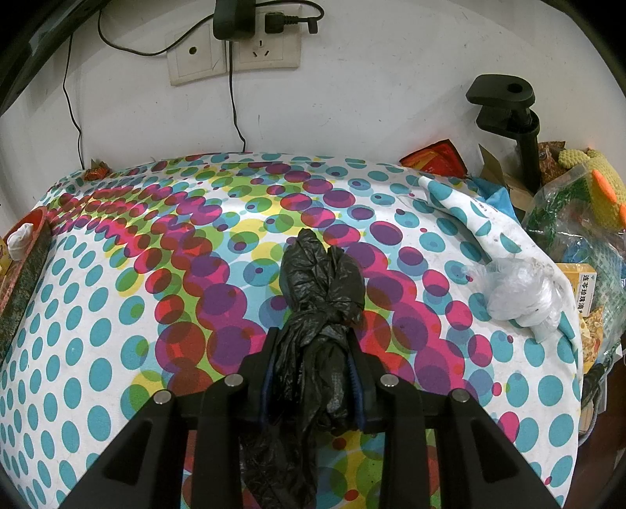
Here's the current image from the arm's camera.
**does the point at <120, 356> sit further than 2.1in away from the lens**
Yes.

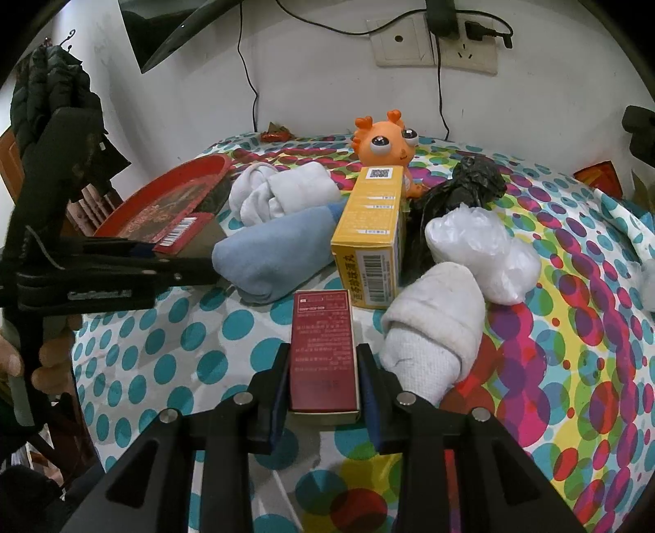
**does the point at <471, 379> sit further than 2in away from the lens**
Yes.

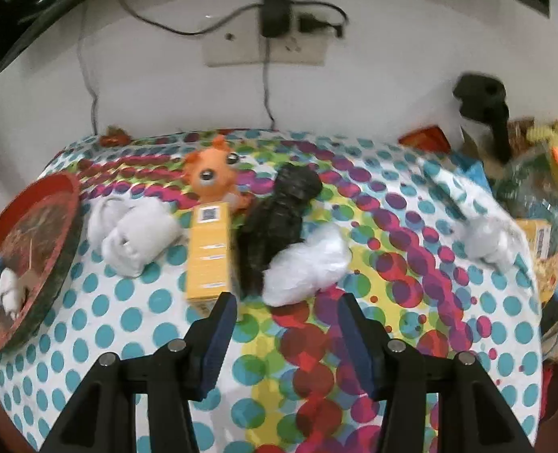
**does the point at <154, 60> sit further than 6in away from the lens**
Yes.

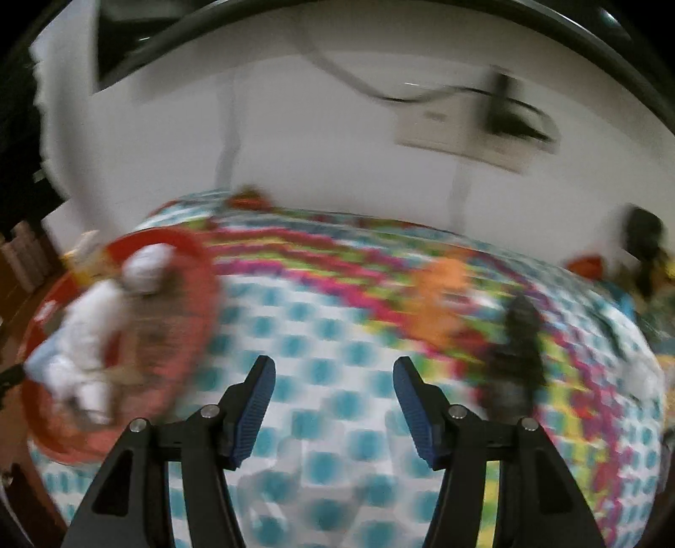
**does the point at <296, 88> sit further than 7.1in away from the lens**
Yes.

